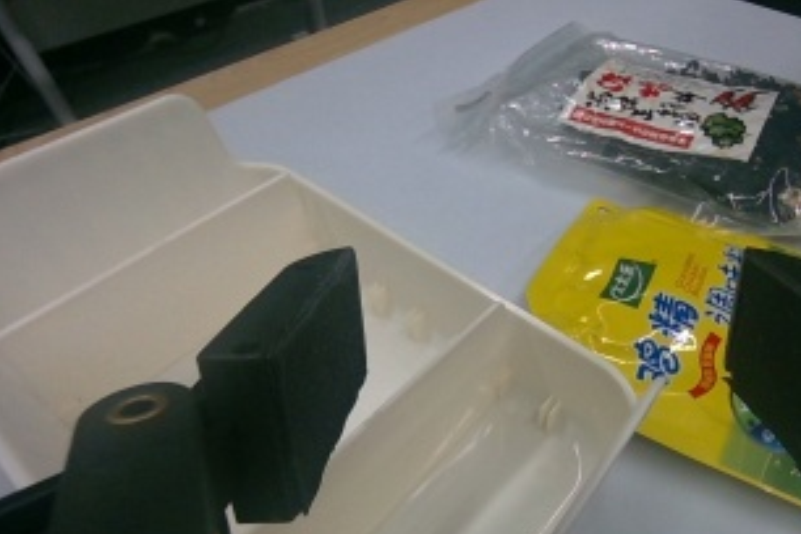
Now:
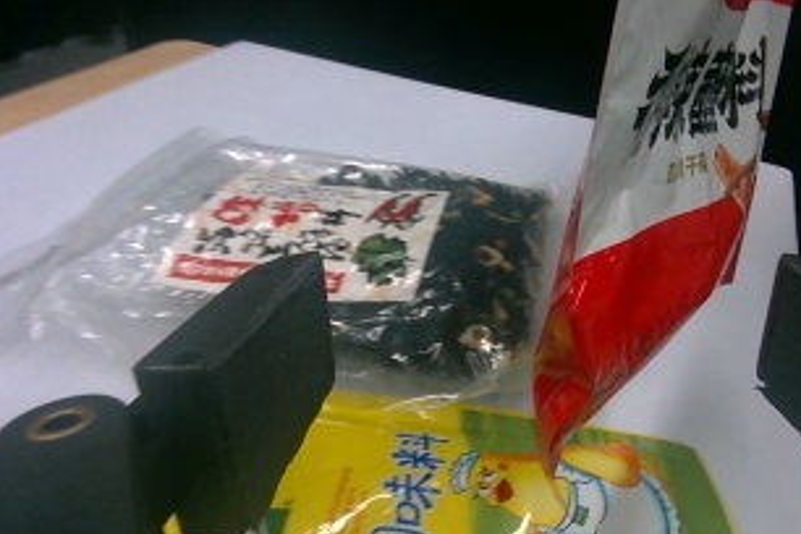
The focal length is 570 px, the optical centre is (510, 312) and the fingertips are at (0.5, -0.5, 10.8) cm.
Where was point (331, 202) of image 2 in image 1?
[681, 86]
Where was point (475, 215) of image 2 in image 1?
[800, 112]
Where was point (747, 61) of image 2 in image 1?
out of view
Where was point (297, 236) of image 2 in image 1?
[658, 106]
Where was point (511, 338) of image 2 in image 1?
out of view
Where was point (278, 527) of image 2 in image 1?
[649, 272]
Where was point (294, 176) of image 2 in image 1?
[650, 65]
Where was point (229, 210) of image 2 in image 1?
[607, 81]
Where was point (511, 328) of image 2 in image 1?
out of view
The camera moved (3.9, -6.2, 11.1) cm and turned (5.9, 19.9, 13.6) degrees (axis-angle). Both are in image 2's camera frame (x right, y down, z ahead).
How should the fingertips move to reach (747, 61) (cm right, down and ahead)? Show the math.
Same point in image 1: out of view, so can't triangulate
Depth by eye ≈ 16.2 cm
Right of the camera = (x - centre x) * depth / focal length = (747 - 510) * 16.2 / 570 = 6.7 cm
Down from the camera = (y - centre y) * depth / focal length = (61 - 312) * 16.2 / 570 = -7.1 cm
Offset = (right, down, depth) - fingertips = (6.7, -7.1, 16.2) - (0.5, -0.5, 10.8) = (6.2, -6.6, 5.4) cm
Between the fingers? no
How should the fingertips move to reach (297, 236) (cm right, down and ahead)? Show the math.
Same point in image 1: (658, 106)
Lens distortion: small
Corrected for the turn = (658, 106) rotated by (-5.9, -19.9, -13.6) degrees = (414, 168)
Shift in x = 414 - 297 = 117 px
Pixels from centre = 414 - 510 = -96 px
Depth = (focal length * move right - pixels from centre * move ahead) / shift = (570 * 3.9 - (-96) * 11.1) / 117 = (2223 - (-1065.6)) / 117 = 3288.6 / 117 = 28.1 cm
Right of the camera = (x - centre x) * depth / focal length = (297 - 510) * 28.1 / 570 = -10.5 cm
Down from the camera = (y - centre y) * depth / focal length = (236 - 312) * 28.1 / 570 = -3.7 cm
Offset = (right, down, depth) - fingertips = (-10.5, -3.7, 28.1) - (0.5, -0.5, 10.8) = (-11.0, -3.2, 17.3) cm
Between the fingers? no
